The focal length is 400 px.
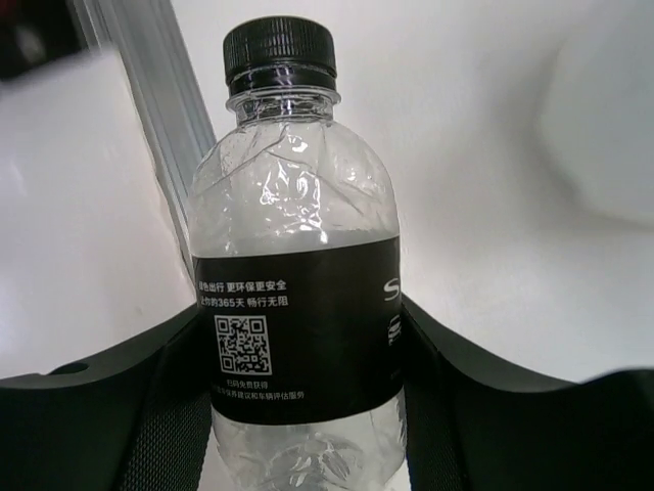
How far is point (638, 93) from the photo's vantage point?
0.278 m

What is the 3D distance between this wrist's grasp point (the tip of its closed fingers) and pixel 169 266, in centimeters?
18.2

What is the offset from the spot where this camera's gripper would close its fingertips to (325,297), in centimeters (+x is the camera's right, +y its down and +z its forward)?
(0.6, -0.6, -5.4)

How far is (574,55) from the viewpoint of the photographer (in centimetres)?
28.2

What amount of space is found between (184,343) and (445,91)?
0.262 meters

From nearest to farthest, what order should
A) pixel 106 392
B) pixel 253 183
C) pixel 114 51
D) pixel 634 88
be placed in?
pixel 106 392 < pixel 253 183 < pixel 634 88 < pixel 114 51

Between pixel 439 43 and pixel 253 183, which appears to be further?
pixel 439 43

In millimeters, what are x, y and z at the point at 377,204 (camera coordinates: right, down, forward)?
(14, -13, 108)

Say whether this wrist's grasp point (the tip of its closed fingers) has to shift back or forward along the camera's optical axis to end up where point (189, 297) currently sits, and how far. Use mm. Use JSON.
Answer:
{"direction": "forward", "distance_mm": 143}

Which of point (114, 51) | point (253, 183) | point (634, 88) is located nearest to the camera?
point (253, 183)

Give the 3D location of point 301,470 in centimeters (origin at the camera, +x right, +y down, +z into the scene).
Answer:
(-0.6, 5.5, 10.0)

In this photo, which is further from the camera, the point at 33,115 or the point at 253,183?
the point at 33,115

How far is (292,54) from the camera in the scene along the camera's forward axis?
10.2 centimetres

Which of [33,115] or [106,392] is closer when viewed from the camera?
[106,392]

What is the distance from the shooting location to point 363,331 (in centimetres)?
10.1

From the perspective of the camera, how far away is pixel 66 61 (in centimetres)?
30.2

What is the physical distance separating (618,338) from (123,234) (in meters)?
0.363

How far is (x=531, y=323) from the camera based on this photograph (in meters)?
0.280

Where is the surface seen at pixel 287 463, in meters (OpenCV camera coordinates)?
(-0.010, 0.053, 0.100)

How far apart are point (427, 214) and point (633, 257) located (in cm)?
14.5

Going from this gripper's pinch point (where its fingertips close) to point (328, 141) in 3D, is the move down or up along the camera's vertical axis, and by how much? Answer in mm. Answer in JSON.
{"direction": "up", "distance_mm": 46}

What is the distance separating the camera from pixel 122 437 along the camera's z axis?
0.239 feet

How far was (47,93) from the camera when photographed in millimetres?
303

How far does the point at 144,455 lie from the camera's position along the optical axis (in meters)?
0.082

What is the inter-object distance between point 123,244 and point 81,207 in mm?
44

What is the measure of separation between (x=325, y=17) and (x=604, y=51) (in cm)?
20.1

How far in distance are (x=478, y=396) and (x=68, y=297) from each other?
0.324m
